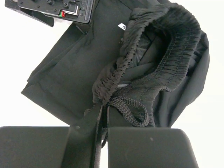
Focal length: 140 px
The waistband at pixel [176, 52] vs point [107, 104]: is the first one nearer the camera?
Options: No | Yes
No
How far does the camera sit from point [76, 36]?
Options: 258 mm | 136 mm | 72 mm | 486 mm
258 mm
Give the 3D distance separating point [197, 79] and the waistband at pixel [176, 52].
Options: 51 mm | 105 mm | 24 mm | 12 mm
105 mm
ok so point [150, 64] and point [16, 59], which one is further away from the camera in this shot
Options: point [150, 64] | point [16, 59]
point [16, 59]
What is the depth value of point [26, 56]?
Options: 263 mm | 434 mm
263 mm
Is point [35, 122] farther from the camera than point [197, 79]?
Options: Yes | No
Yes
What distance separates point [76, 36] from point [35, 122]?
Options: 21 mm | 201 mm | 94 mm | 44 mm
201 mm
